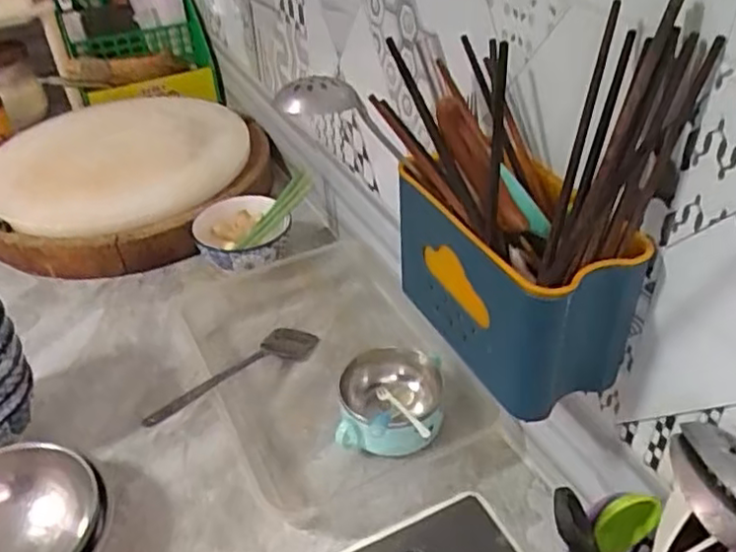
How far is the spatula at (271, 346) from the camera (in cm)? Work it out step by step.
Edges: (142, 419), (319, 341)
True span ~ 21.4 cm
Span in the image = sqrt((319 - 142)**2 + (419 - 341)**2) = 193 px
Focal length ~ 680 px
Depth = focal length * true span / span in the image = 680 * 21.4 / 193 = 75.4 cm
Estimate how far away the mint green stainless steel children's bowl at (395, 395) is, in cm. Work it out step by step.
Edges: (389, 347), (389, 457)
True span ~ 11.8 cm
Span in the image = 457 - 347 = 110 px
Depth = focal length * true span / span in the image = 680 * 11.8 / 110 = 72.9 cm
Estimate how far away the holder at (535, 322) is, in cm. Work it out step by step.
Edges: (399, 182), (655, 251)
True span ~ 20.0 cm
Span in the image = sqrt((655 - 399)**2 + (251 - 182)**2) = 265 px
Depth = focal length * true span / span in the image = 680 * 20.0 / 265 = 51.3 cm
